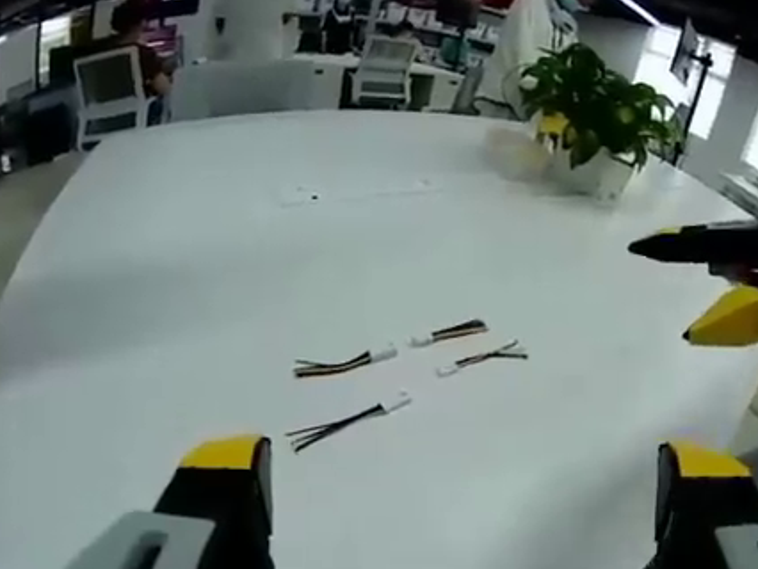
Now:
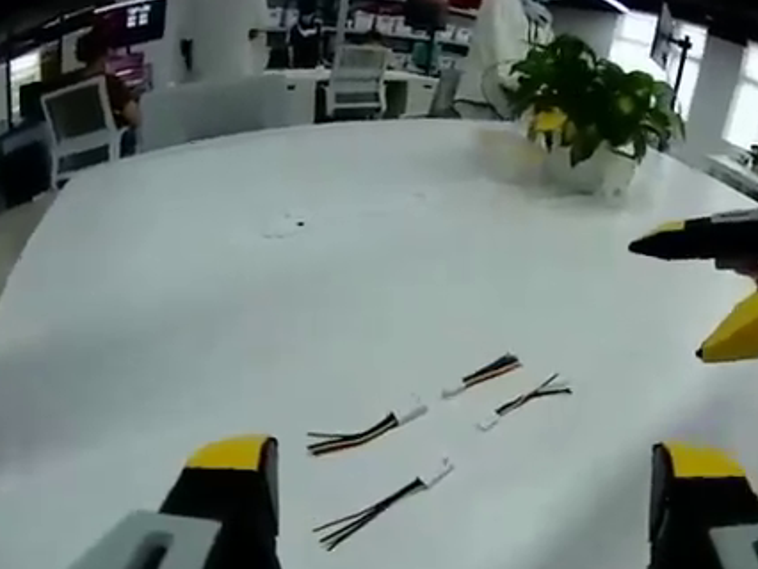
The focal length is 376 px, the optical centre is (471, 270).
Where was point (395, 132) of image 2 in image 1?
[412, 123]
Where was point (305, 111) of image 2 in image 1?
[330, 96]
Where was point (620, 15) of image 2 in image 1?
[650, 27]
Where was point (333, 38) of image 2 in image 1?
[364, 27]
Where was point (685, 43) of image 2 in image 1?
[707, 60]
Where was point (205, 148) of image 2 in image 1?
[233, 123]
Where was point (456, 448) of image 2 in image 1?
[416, 387]
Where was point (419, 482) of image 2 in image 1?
[379, 408]
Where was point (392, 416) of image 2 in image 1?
[367, 354]
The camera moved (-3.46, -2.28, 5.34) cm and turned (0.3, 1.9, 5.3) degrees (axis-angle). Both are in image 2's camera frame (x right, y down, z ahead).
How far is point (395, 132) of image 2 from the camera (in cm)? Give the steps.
Match in image 1: (412, 123)
Lens distortion: too large to triangulate
Depth by eye ~ 96.6 cm
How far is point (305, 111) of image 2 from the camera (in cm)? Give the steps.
Match in image 1: (330, 96)
Lens distortion: too large to triangulate
Depth by eye ~ 278.4 cm
